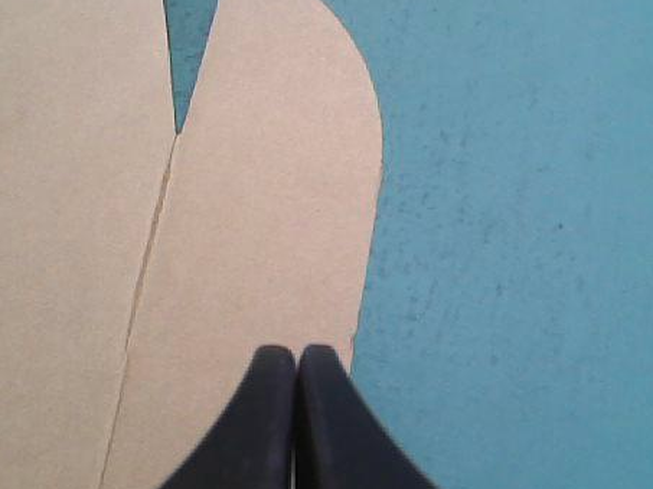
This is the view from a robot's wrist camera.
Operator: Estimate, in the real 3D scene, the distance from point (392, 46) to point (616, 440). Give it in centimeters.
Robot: 21.1 cm
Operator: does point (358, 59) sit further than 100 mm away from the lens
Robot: Yes
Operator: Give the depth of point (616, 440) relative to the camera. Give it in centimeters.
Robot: 33.1 cm
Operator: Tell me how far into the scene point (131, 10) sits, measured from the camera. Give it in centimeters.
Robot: 35.2 cm
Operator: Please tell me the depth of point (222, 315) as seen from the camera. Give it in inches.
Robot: 12.8 in
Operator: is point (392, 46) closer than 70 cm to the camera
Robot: Yes
